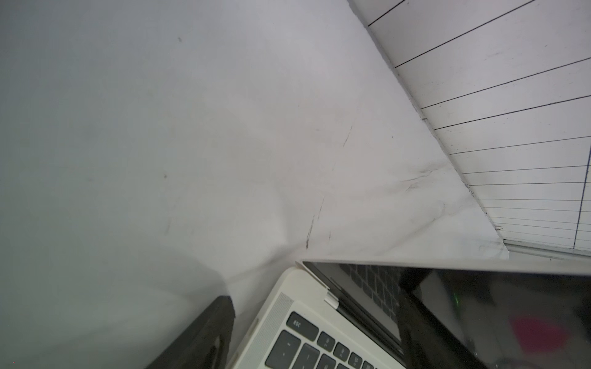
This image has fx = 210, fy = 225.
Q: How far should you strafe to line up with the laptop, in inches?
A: 0.6 inches to the right
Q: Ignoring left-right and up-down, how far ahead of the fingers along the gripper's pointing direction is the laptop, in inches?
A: 0.6 inches
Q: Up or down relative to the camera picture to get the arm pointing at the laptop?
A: down
